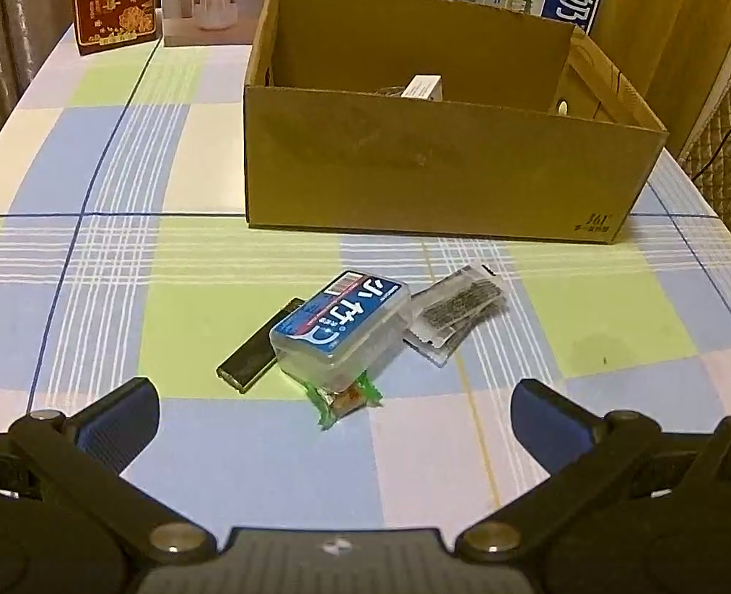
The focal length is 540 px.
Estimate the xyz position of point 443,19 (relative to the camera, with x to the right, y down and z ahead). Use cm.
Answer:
(8.1, -27.6, 48.5)

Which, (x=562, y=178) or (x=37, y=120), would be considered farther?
(x=37, y=120)

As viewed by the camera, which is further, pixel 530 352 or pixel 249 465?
pixel 530 352

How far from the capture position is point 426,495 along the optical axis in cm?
29.9

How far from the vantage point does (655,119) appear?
37.9 centimetres

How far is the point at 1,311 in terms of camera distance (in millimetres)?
329

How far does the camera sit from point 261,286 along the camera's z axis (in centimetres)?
38.5

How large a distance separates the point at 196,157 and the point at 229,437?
27.4cm

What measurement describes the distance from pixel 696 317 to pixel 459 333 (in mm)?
238

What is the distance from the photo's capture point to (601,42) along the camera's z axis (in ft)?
2.68

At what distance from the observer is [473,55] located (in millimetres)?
521

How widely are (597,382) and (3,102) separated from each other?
1.78 m

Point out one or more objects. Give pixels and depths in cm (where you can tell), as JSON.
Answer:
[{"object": "open cardboard box", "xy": [444, 156], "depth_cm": 37.5}, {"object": "checked tablecloth", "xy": [62, 300], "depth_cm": 34.5}, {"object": "green wrapped sweet", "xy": [343, 403], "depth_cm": 31.9}, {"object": "blue label", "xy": [343, 333], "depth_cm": 31.2}, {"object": "small white carton", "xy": [421, 89]}, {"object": "black flat stick", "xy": [260, 347], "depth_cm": 34.1}]

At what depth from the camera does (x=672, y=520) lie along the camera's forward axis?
2.35 inches

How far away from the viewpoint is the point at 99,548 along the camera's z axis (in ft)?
0.18

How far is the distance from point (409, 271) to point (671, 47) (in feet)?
2.79

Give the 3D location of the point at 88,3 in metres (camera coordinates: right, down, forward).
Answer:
(-0.330, -0.346, 0.512)

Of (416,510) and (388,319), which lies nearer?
(416,510)
